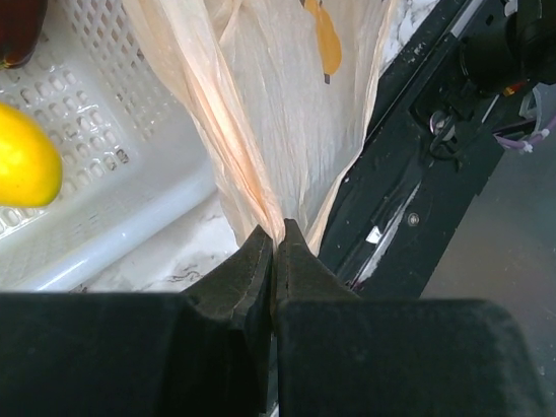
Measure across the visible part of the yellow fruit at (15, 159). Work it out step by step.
True size: about 5.3 cm
Endpoints: (15, 110), (15, 206)
Size in the image = 206 - 110 = 96 px
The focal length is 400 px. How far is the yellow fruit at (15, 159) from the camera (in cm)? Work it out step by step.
Distance = focal length * true size / size in the image = 400 * 5.3 / 96 = 22.1 cm
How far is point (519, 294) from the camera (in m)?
0.41
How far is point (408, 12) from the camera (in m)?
0.40
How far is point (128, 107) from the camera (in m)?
0.27
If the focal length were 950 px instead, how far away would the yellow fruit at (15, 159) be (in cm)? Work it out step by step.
Distance = focal length * true size / size in the image = 950 * 5.3 / 96 = 52.4 cm
